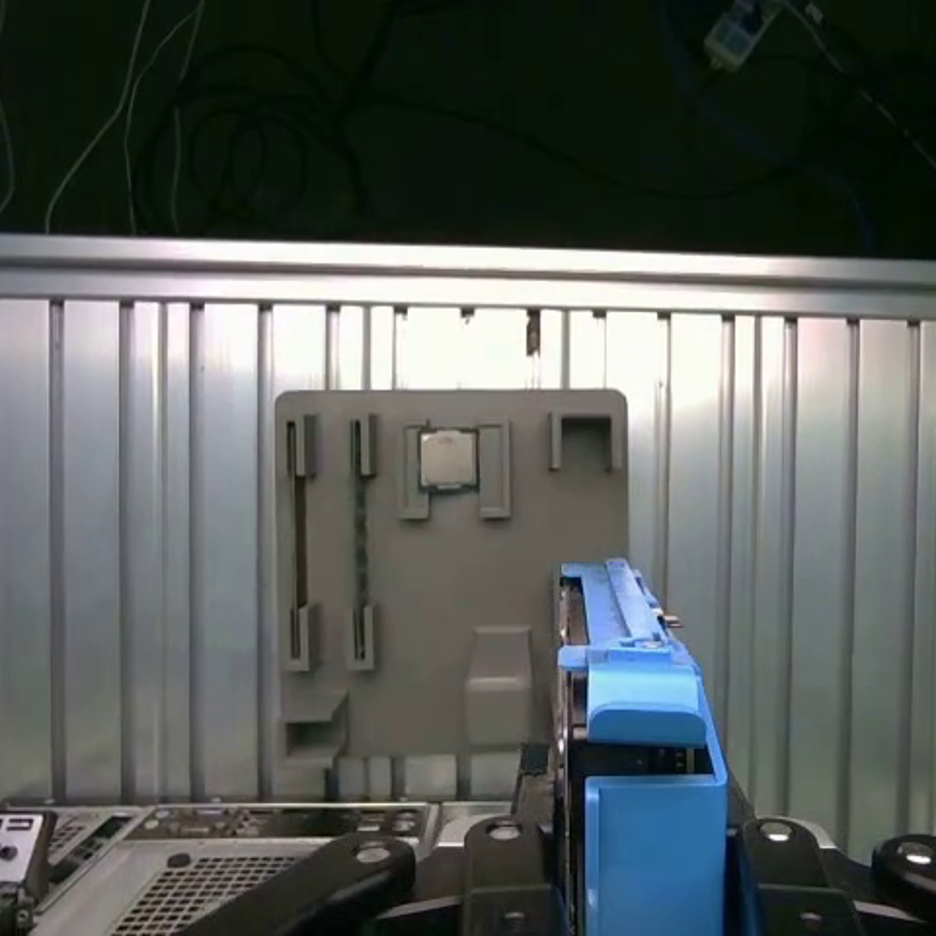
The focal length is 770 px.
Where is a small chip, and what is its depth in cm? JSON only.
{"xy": [447, 457], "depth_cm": 44.6}
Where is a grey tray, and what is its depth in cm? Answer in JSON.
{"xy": [348, 587], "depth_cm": 45.0}
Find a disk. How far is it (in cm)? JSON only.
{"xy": [626, 763], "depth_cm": 11.7}
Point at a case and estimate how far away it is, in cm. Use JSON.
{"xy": [129, 880], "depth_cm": 36.3}
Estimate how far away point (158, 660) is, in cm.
45.3
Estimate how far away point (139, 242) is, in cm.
44.4
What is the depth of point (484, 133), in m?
1.270
